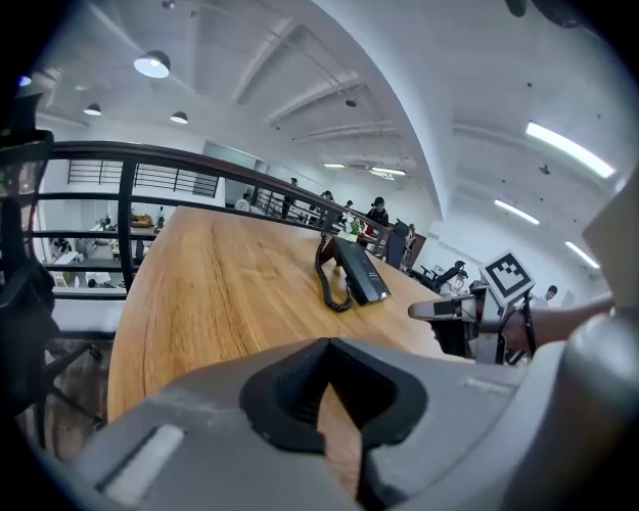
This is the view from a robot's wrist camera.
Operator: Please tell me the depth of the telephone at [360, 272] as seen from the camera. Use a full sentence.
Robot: The telephone at [360, 272] lies at roughly 367 mm from the camera.
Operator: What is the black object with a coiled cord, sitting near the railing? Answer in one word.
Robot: Telephone
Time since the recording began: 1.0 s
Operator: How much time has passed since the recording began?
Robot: It has been 1.0 s since the recording began.
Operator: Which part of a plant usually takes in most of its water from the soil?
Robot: The roots
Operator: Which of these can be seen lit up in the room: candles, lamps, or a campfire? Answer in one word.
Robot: Lamps
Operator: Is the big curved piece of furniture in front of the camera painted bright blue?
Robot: No, it's wood-coloured.
